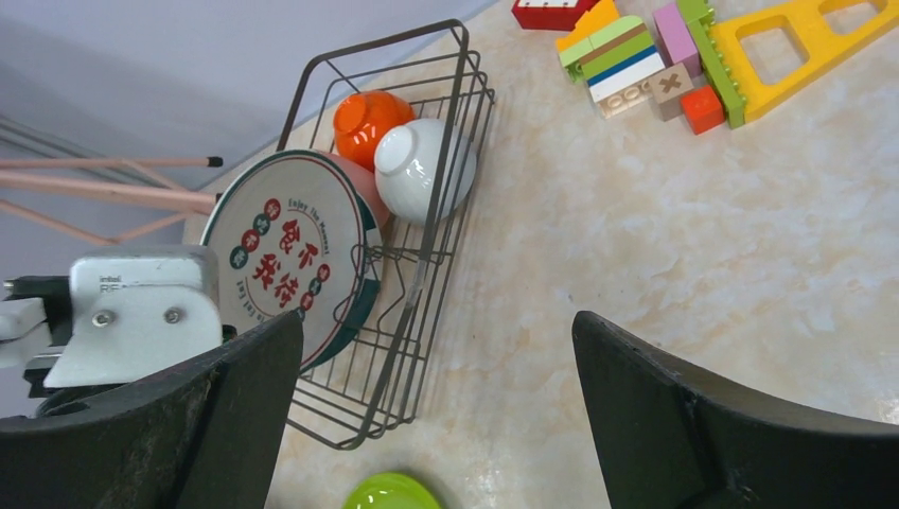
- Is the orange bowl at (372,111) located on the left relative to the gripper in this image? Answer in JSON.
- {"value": true}
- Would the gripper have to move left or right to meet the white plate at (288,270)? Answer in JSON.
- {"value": "left"}
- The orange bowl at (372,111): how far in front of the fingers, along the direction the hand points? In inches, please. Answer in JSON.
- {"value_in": 15.4}
